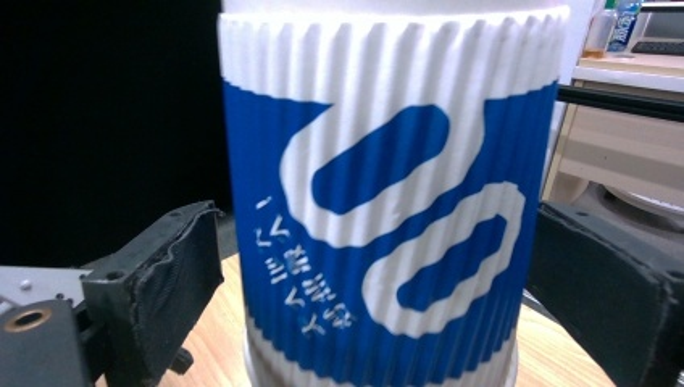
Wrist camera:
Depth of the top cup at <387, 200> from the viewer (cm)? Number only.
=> 5
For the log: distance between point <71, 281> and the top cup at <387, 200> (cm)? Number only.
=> 29
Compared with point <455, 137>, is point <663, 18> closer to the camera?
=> no
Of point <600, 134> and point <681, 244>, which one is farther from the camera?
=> point <681, 244>
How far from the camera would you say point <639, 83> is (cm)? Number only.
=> 103
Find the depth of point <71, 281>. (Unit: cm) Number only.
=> 25
